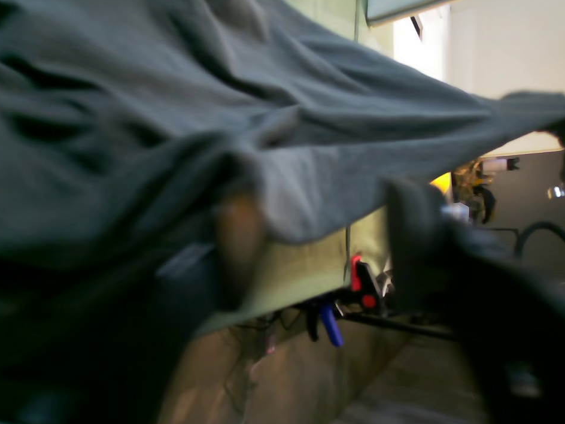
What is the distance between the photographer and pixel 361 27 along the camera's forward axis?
53.7 centimetres

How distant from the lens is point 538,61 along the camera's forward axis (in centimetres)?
99.1

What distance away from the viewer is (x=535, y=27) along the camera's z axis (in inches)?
38.26

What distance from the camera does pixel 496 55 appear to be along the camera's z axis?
3.472 ft

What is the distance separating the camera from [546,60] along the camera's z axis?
97.7 cm

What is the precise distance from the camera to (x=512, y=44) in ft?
3.358

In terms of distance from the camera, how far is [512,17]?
1.003m
